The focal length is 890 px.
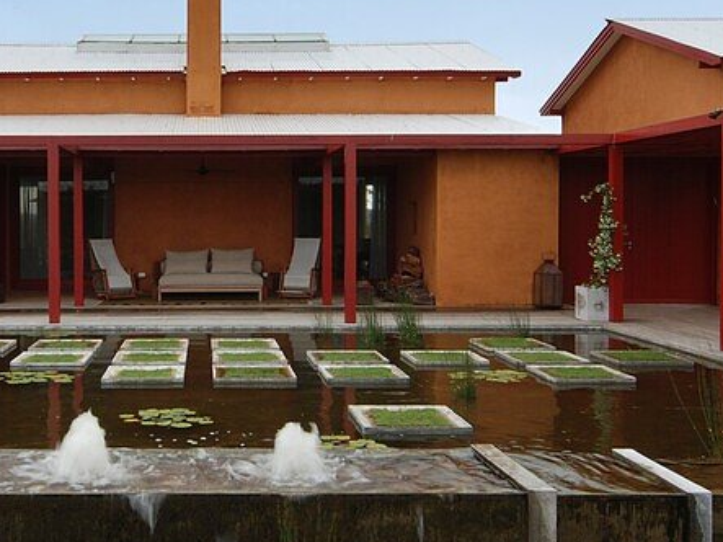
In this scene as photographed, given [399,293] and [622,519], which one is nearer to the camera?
[622,519]

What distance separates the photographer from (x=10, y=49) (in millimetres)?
15053

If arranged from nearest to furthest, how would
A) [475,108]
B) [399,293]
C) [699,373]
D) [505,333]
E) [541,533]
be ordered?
[541,533] → [699,373] → [505,333] → [399,293] → [475,108]

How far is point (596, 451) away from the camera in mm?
5475

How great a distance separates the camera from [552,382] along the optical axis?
303 inches

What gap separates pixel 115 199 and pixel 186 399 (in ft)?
24.4

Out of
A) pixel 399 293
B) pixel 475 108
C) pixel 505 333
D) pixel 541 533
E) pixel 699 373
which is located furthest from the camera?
pixel 475 108

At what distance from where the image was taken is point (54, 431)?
551 centimetres

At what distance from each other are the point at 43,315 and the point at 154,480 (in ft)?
25.7

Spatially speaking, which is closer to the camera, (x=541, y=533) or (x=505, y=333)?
(x=541, y=533)

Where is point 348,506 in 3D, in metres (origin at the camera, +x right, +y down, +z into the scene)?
(-0.08, 0.92, 3.65)

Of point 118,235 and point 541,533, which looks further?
point 118,235

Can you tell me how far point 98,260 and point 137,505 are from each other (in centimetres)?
942

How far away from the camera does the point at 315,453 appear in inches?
164

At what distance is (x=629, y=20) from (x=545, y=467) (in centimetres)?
1080

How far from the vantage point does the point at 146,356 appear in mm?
8209

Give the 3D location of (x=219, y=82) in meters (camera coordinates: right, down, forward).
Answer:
(-2.30, -3.03, 13.82)

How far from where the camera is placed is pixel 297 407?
643 cm

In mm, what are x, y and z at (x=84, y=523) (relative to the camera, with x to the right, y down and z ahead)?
(-1108, 995, 3469)

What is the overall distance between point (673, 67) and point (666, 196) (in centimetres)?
182

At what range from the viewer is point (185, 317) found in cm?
1089

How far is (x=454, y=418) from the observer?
606cm

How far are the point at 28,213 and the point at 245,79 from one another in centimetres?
421
